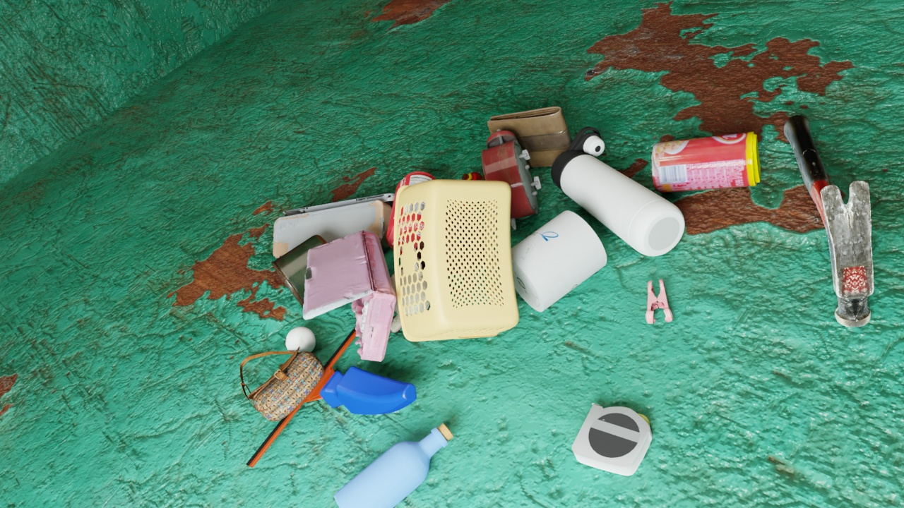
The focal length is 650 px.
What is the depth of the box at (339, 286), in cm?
82.6
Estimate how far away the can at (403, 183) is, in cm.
98.0
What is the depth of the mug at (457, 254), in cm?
88.2
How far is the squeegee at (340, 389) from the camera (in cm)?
75.9
